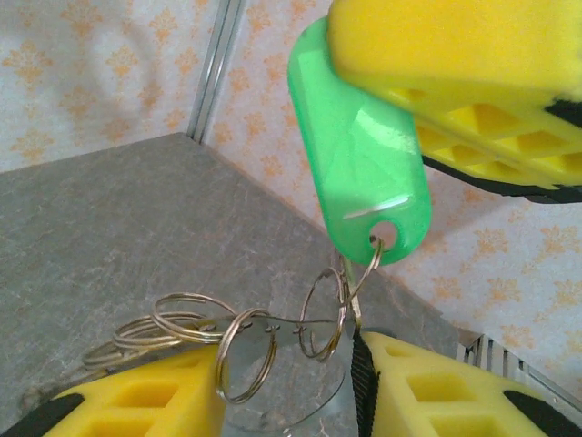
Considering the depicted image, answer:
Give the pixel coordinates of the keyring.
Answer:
(340, 316)

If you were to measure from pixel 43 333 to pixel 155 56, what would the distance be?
476 mm

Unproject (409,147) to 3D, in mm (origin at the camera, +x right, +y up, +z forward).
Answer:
(23, 14, 67)

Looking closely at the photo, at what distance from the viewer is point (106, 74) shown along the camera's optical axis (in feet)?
1.855

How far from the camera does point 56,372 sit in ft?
1.148

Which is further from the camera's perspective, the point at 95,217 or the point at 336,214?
the point at 95,217

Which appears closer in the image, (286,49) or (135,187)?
(135,187)

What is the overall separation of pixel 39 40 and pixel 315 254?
20.19 inches

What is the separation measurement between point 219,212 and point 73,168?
24.6 centimetres

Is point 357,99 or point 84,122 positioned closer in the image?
point 357,99

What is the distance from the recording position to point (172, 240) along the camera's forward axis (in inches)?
21.35

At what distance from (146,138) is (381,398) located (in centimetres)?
75.1

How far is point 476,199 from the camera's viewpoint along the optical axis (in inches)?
23.25

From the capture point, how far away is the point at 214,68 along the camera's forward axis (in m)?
0.731

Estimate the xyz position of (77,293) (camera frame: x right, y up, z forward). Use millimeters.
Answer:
(-247, -88, 421)

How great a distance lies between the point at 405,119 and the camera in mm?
67

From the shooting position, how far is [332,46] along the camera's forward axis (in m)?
0.063

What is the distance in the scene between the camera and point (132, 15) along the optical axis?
54.2 cm
